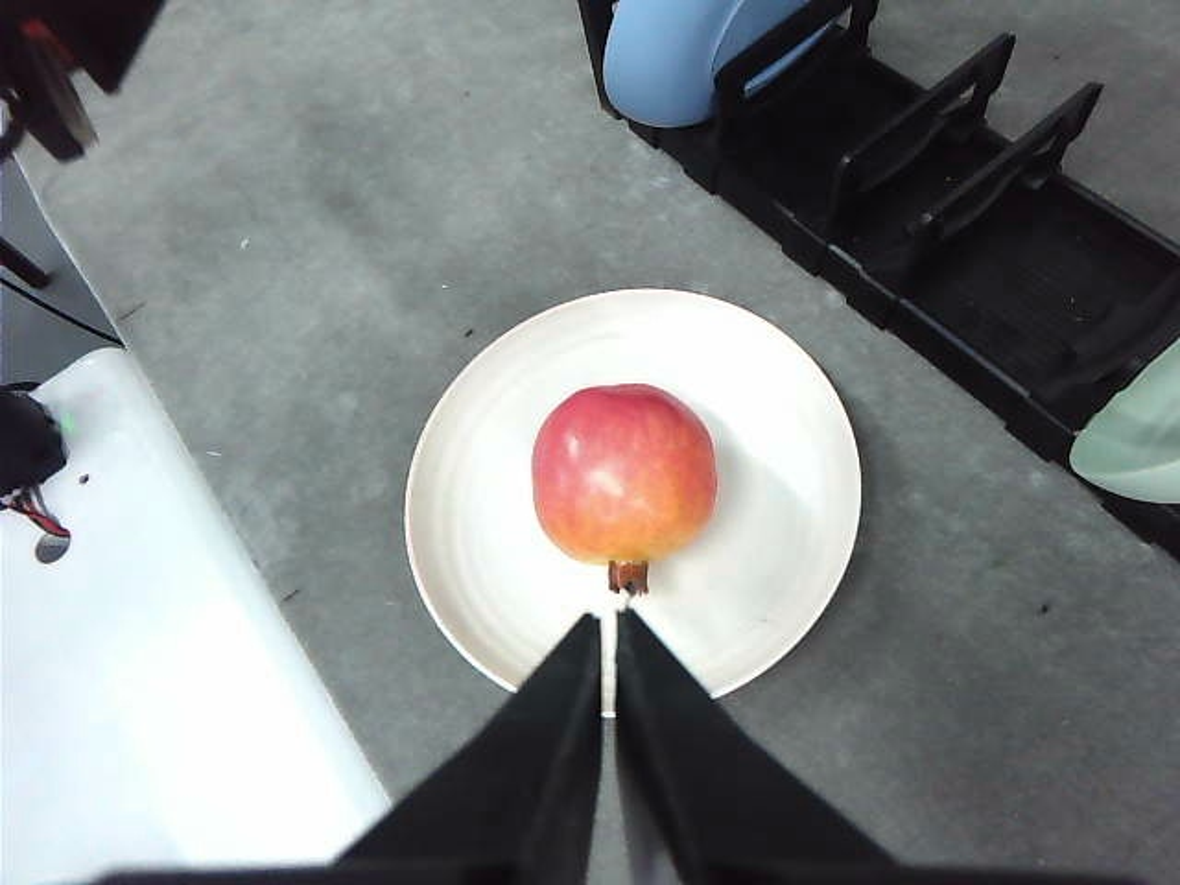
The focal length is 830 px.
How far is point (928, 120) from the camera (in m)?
0.376
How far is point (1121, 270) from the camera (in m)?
0.390
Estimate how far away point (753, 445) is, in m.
0.390
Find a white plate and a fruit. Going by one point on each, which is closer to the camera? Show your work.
White plate: pixel (731, 603), depth ≈ 35.8 cm
Fruit: pixel (624, 469), depth ≈ 31.5 cm
Depths: 31.5 < 35.8
Closer to the camera: fruit
